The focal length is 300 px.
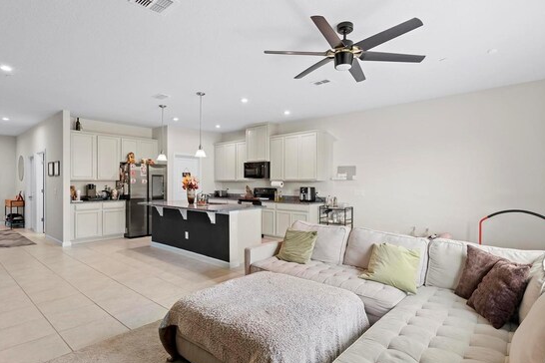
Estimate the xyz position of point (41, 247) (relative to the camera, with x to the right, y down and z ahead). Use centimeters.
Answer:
(-460, 132, 604)

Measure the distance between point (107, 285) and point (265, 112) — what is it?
4101mm

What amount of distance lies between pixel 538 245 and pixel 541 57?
2595 millimetres

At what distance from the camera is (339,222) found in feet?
21.1

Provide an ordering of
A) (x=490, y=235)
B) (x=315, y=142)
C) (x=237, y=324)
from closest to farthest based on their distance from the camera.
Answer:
(x=237, y=324), (x=490, y=235), (x=315, y=142)

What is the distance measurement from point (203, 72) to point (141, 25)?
1222 millimetres

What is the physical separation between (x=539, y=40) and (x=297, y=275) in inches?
134

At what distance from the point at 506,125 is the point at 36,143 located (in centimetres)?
992

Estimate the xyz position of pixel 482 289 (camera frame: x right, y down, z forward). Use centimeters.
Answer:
(153, 79, 224)

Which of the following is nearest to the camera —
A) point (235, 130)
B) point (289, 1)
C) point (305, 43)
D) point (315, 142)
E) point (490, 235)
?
point (289, 1)

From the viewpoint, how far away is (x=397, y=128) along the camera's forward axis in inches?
223

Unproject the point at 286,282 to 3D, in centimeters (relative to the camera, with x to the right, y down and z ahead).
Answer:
(12, 84, 256)

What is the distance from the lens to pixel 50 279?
414cm

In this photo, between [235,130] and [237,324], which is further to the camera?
[235,130]

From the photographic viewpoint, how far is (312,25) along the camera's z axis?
2688 mm

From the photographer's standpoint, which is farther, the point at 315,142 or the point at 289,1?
the point at 315,142

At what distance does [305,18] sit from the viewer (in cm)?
259

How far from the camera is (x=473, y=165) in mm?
4841

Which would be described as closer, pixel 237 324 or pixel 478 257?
pixel 237 324

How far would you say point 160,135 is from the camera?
784 centimetres

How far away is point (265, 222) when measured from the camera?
723 centimetres

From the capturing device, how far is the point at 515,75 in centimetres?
406

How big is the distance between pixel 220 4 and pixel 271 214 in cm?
518
